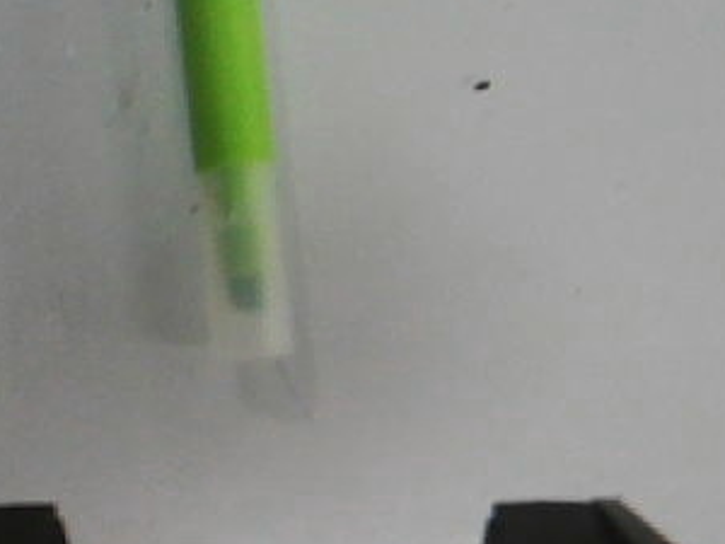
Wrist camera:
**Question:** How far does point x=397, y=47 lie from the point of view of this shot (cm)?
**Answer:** Looks like 23.7 centimetres.

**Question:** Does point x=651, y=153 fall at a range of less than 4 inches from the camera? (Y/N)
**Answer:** N

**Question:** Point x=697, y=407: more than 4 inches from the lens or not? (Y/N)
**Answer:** Y

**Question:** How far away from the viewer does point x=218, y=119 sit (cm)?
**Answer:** The camera is 22.5 centimetres from point x=218, y=119.

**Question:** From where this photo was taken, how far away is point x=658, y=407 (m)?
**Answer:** Looks like 0.241 metres.

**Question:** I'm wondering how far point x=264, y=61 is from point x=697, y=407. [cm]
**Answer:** The distance is about 10.9 centimetres.

